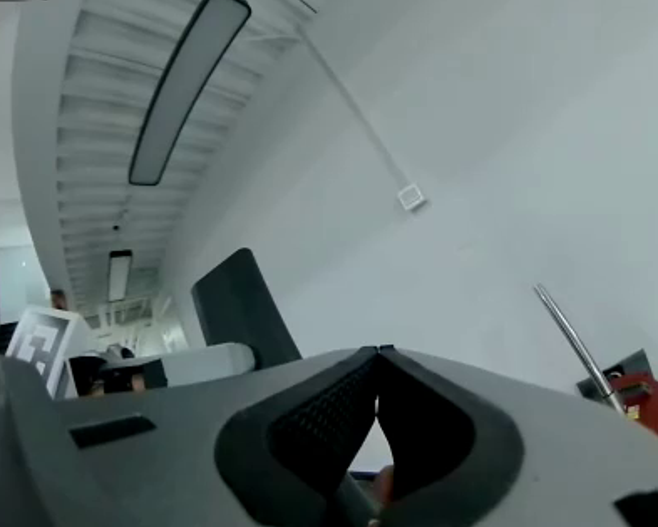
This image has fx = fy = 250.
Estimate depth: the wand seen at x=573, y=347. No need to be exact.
The depth is 48 cm.

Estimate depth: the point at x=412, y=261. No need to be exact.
The depth is 97 cm.

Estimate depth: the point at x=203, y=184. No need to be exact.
The depth is 197 cm.

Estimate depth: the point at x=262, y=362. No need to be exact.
The depth is 19 cm.

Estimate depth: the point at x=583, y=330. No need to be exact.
The depth is 61 cm.

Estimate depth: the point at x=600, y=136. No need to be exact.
The depth is 46 cm.

